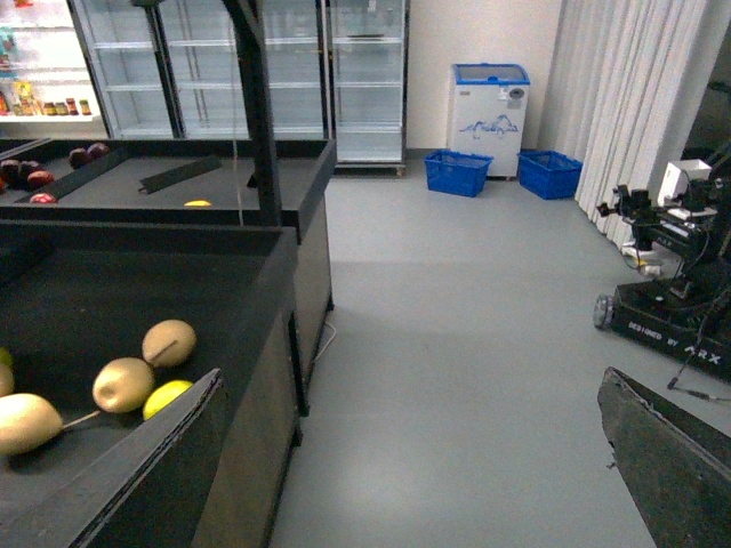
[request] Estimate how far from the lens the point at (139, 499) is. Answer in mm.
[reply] 73
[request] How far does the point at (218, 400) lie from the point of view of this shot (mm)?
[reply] 101
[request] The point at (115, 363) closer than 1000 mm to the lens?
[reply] Yes.
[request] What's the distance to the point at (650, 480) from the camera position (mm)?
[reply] 84
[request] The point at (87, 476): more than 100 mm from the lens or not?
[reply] No.
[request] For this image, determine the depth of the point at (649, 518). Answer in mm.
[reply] 85
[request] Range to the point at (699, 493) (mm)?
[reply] 74
